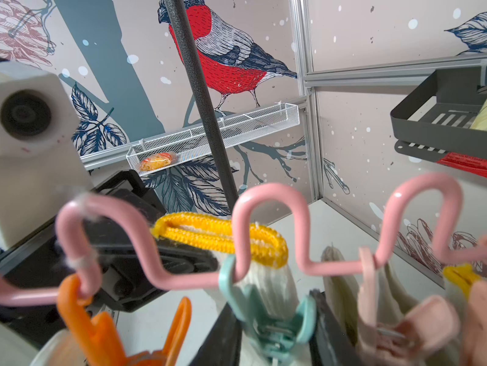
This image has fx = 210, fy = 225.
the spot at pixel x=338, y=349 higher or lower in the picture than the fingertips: lower
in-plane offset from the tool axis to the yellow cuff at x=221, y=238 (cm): left by 3, up by 2
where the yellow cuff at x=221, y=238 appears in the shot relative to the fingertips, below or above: above
